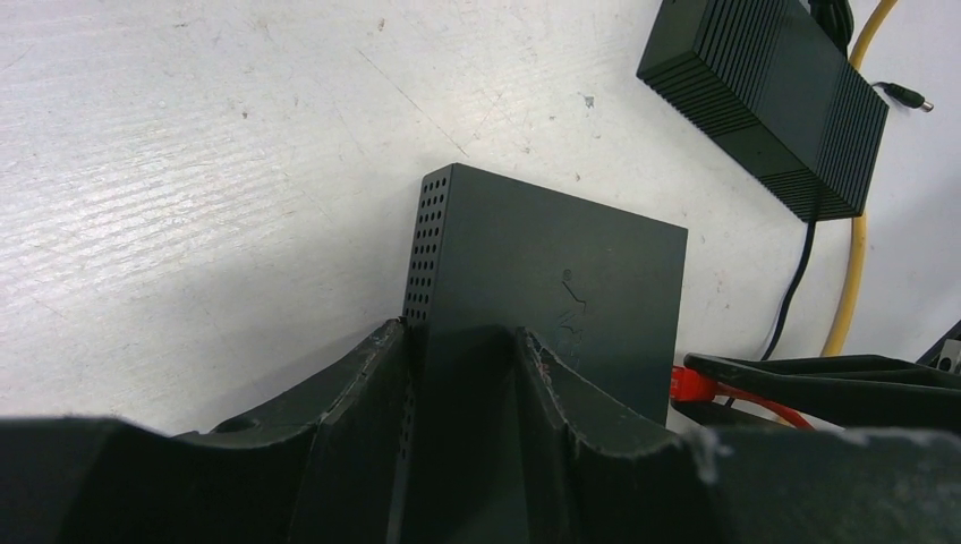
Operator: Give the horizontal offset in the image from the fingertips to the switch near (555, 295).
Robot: 3.0 centimetres to the right.
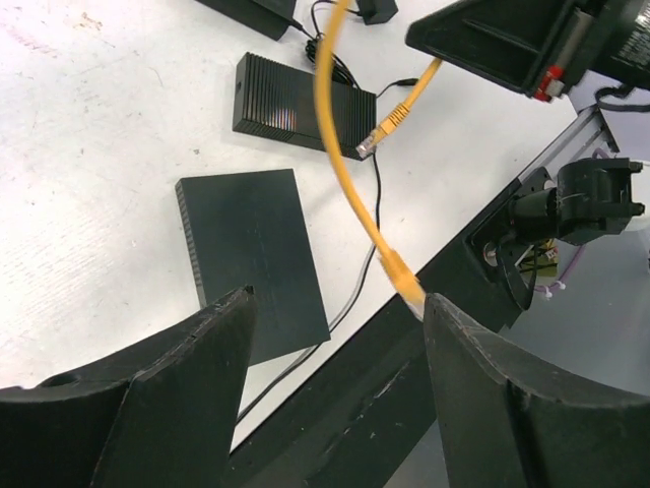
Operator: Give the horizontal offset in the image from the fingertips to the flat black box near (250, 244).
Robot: 8.2 centimetres to the left.
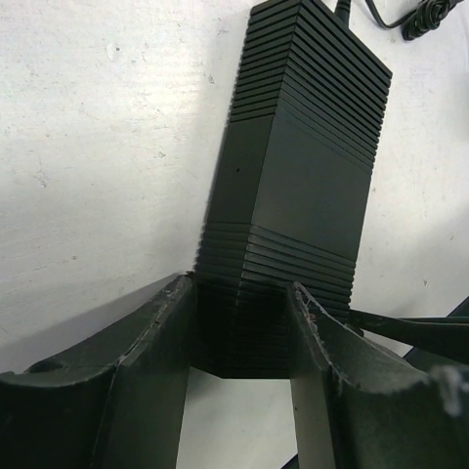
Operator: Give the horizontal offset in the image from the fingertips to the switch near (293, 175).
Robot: 1.9 centimetres to the right.
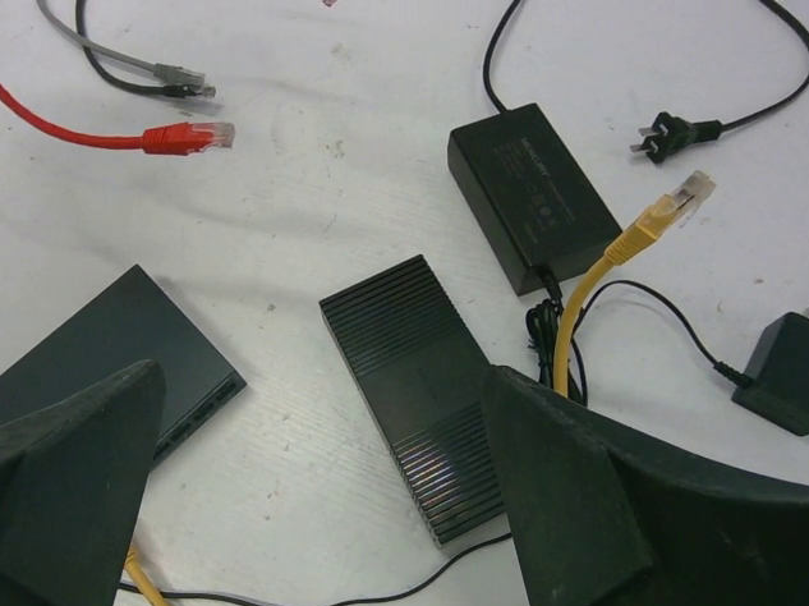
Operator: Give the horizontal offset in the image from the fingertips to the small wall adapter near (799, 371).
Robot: 22.8 centimetres to the right.
